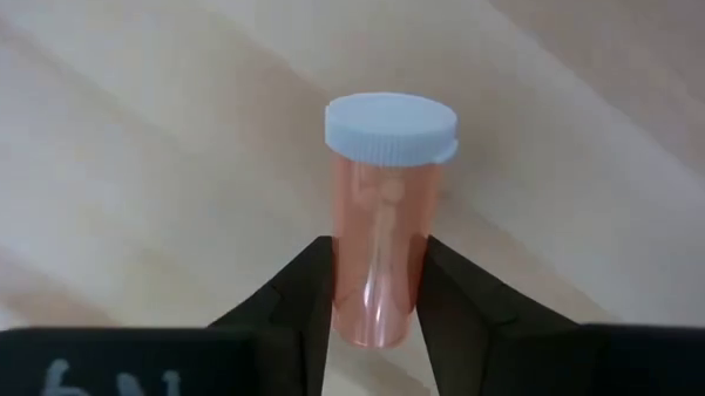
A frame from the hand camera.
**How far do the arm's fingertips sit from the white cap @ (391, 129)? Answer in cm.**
4.8 centimetres in a straight line.

